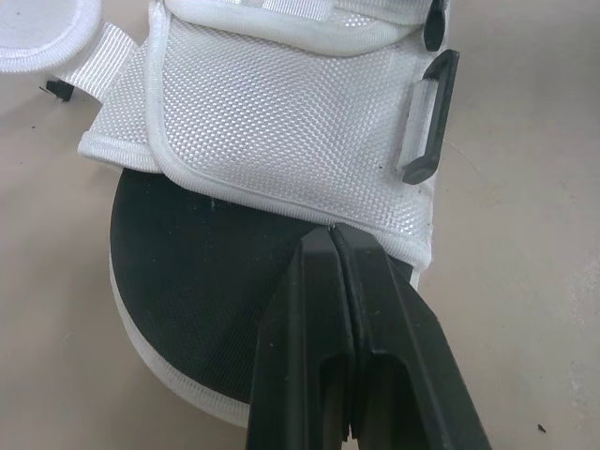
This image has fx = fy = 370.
> Next, the distance between the spot at pixel (x=168, y=155) and the spot at pixel (x=521, y=282). (in millimeters) Just the number.
120
> What's the camera's distance to the spot at pixel (x=197, y=213), in millimeters? Just the number.
105
> Depth to the spot at pixel (x=343, y=216), please. (in millimeters) Just the number.
98
> For this image, determine the depth of the spot at pixel (x=521, y=282). (in millimeters) Just the number.
122
> Say whether the spot at pixel (x=168, y=155) is located less than 60 mm from the camera that shot this.
No
> Tell me the distance from the viewpoint to the spot at pixel (x=173, y=255). (in millimeters) Just the number.
100
